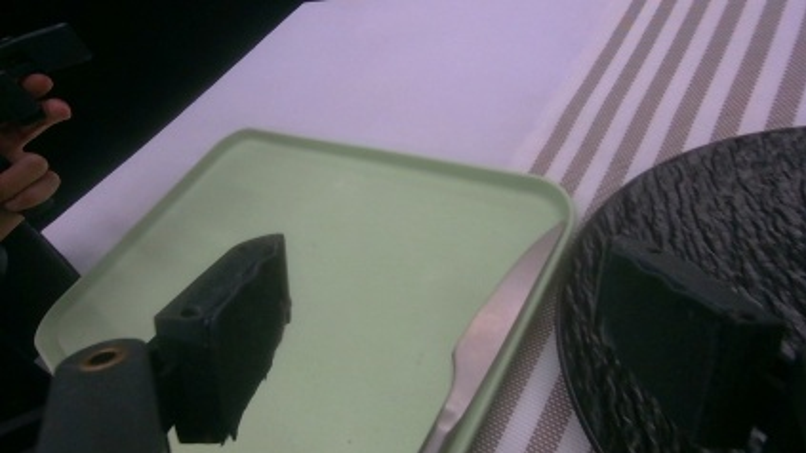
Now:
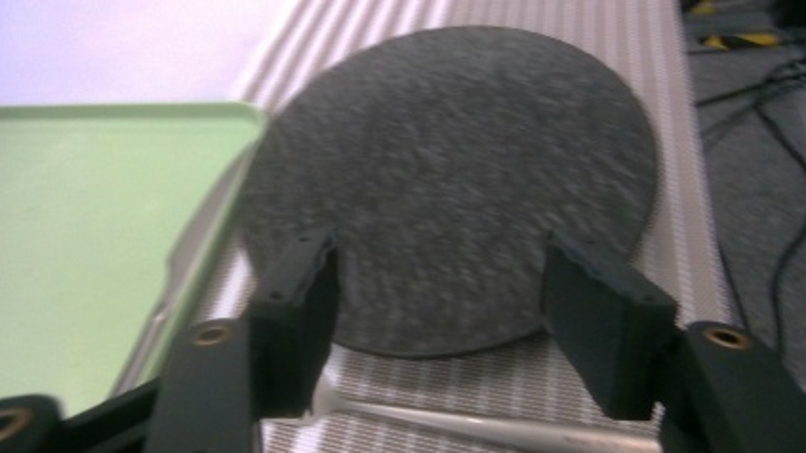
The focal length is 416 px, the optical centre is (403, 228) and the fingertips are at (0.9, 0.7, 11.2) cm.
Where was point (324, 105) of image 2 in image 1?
[661, 206]
